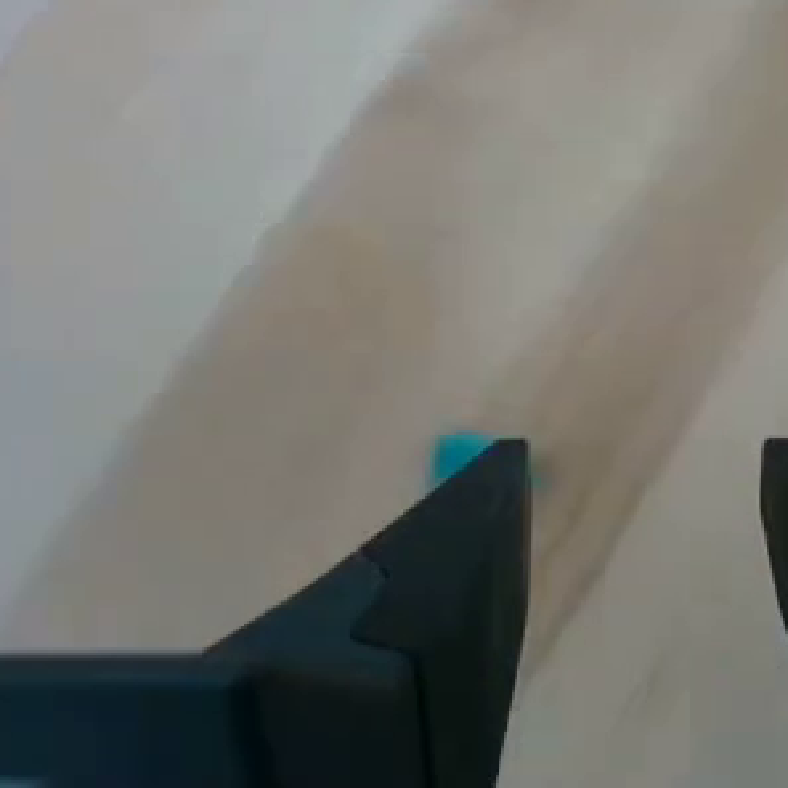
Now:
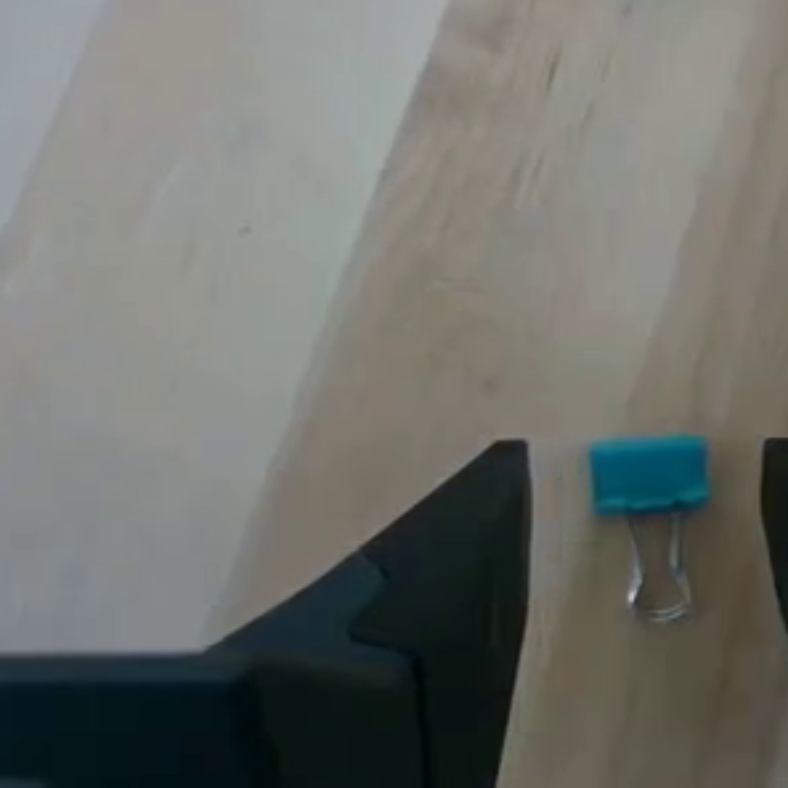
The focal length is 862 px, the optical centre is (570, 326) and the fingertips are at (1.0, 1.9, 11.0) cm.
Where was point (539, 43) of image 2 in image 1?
[498, 83]
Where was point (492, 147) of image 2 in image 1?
[429, 154]
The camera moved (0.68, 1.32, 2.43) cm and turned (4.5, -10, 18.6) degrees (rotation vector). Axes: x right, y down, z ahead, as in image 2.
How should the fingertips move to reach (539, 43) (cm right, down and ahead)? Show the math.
In image 1: (498, 83)
Lens distortion: small
With the camera's turn undone = (498, 83) rotated by (-4.5, 10, -18.6) degrees = (585, 166)
Shift in y = 166 - 43 = 123 px
Pixels from centre = 166 - 326 = -160 px
Depth = (focal length * move down - pixels from centre * move ahead) / shift = (862 * 1.32 - (-160) * 2.43) / 123 = (1137.84 - (-388.8)) / 123 = 1526.64 / 123 = 12.4 cm
Right of the camera = (x - centre x) * depth / focal length = (539 - 570) * 12.4 / 862 = -0.4 cm
Down from the camera = (y - centre y) * depth / focal length = (43 - 326) * 12.4 / 862 = -4.1 cm
Offset = (right, down, depth) - fingertips = (-0.4, -4.1, 12.4) - (1.0, 1.9, 11.0) = (-1.4, -6.0, 1.4) cm
Between the fingers? no
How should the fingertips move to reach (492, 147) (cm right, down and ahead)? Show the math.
In image 1: (429, 154)
Lens distortion: small
With the camera's turn undone = (429, 154) rotated by (-4.5, 10, -18.6) degrees = (544, 253)
Shift in y = 253 - 147 = 106 px
Pixels from centre = 253 - 326 = -73 px
Depth = (focal length * move down - pixels from centre * move ahead) / shift = (862 * 1.32 - (-73) * 2.43) / 106 = (1137.84 - (-177.39)) / 106 = 1315.23 / 106 = 12.4 cm
Right of the camera = (x - centre x) * depth / focal length = (492 - 570) * 12.4 / 862 = -1.1 cm
Down from the camera = (y - centre y) * depth / focal length = (147 - 326) * 12.4 / 862 = -2.6 cm
Offset = (right, down, depth) - fingertips = (-1.1, -2.6, 12.4) - (1.0, 1.9, 11.0) = (-2.1, -4.5, 1.4) cm
Between the fingers? no
